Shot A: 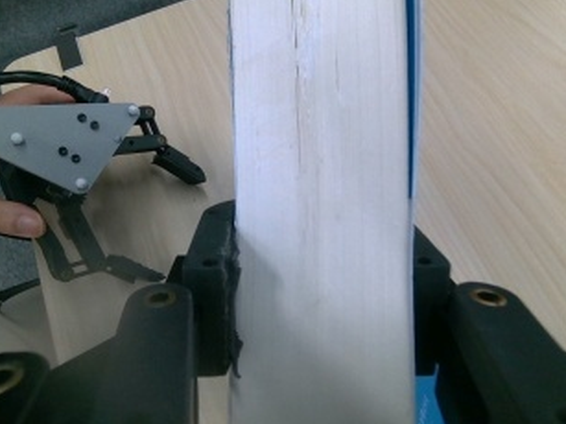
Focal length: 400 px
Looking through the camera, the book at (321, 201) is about 7.9 cm away.
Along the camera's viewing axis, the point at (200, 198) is 33.1 cm out.
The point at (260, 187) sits 8.1 cm from the camera.
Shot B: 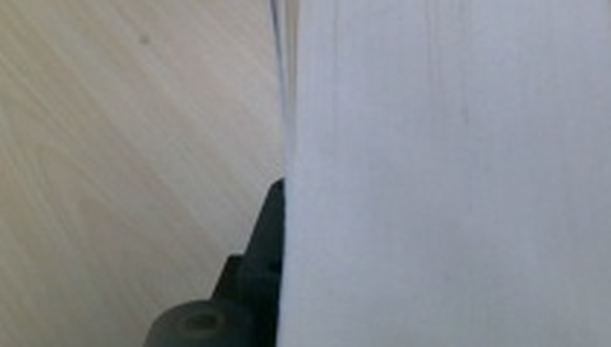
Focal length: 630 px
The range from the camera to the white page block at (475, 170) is 7.3 cm.
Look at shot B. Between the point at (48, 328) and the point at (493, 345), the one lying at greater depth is the point at (48, 328).
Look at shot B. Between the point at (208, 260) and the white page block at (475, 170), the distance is 25.0 cm.
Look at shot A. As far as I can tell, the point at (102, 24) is 125.6 cm from the camera.
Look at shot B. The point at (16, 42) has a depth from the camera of 38.1 cm.
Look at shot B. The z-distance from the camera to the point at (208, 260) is 31.1 cm.
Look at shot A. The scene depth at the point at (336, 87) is 8.0 cm.
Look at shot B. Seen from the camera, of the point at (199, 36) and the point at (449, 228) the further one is the point at (199, 36).
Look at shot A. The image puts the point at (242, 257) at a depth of 8.1 cm.
